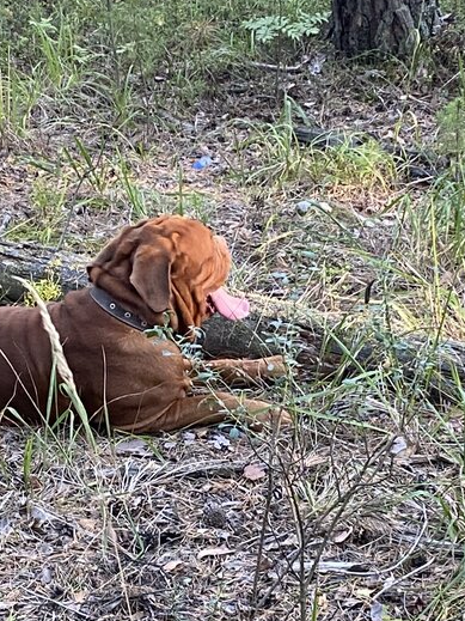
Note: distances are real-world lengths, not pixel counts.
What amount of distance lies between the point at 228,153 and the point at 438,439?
2.60 metres

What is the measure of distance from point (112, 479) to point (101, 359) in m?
0.42

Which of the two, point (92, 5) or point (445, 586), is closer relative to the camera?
point (445, 586)

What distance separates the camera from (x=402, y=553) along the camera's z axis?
10.1ft

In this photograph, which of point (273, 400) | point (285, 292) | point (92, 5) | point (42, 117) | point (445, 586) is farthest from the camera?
point (92, 5)

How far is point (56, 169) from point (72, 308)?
164 centimetres

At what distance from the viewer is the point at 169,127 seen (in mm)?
5897

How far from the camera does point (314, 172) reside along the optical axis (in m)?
5.20

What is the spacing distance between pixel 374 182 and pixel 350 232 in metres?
0.58

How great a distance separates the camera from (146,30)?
21.5 feet

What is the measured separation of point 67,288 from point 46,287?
167mm

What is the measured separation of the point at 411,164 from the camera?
5303 mm

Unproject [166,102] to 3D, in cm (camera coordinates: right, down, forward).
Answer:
(-36, -112, 613)

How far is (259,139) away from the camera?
5657mm

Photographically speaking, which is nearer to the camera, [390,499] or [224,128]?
[390,499]

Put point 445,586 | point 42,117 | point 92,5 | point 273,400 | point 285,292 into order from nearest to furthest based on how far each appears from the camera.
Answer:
point 445,586, point 273,400, point 285,292, point 42,117, point 92,5

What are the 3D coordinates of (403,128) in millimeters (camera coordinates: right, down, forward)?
(865, -916, 5740)

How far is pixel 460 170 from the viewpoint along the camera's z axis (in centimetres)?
406

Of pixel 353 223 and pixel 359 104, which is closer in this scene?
pixel 353 223

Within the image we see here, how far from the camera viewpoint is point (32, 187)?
516cm

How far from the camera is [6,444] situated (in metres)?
3.69

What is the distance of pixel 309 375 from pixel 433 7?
10.5 ft

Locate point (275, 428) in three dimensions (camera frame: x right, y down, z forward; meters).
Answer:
(0.11, 0.29, 2.73)
